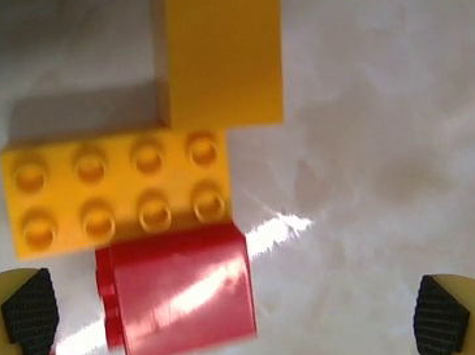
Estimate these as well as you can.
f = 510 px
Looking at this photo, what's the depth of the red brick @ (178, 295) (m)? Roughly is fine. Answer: ~0.14 m
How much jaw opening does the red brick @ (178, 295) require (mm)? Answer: ~43 mm
